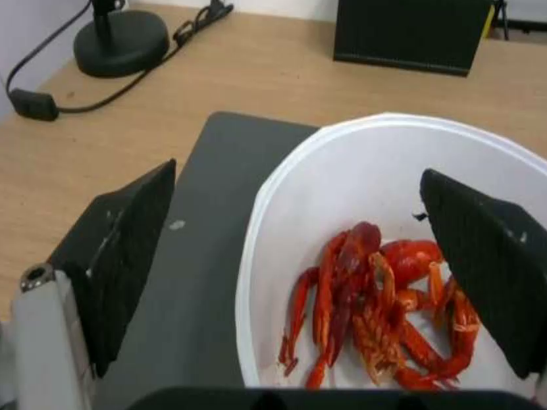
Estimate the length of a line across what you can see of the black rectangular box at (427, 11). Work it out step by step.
Real size ≈ 20.1 cm
Endpoints: (338, 1), (486, 19)
Apparent size = sqrt((486 - 338)^2 + (19 - 1)^2) = 149 px
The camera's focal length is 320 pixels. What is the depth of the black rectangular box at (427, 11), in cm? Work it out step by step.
Depth = focal length * real size / apparent size = 320 * 20.1 / 149 = 43.2 cm
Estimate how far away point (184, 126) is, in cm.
41.1
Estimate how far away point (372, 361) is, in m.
0.205
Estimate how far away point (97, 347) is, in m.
0.076
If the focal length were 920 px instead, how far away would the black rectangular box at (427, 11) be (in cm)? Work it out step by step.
Depth = focal length * real size / apparent size = 920 * 20.1 / 149 = 124.1 cm
